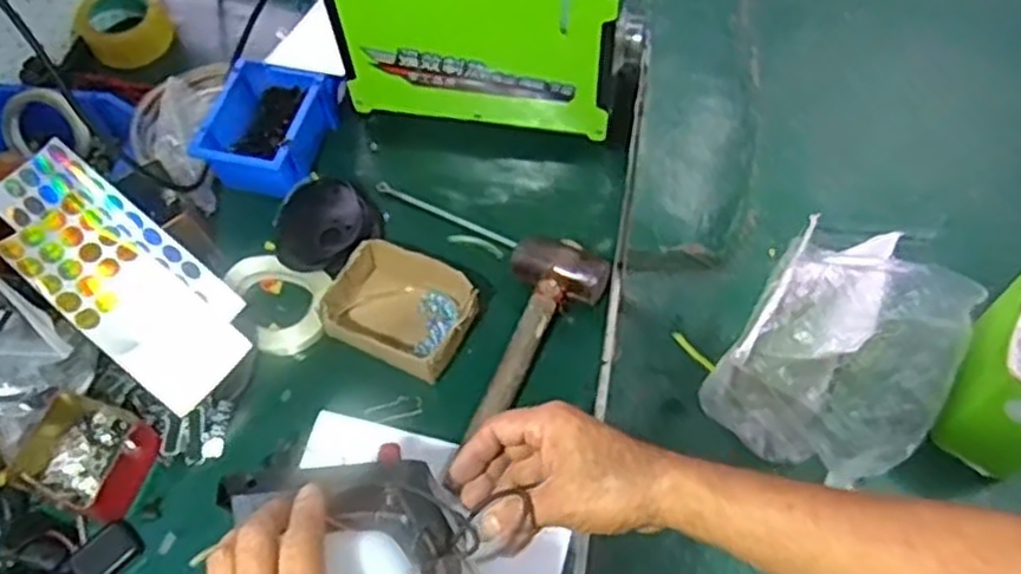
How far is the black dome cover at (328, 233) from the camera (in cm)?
89.6
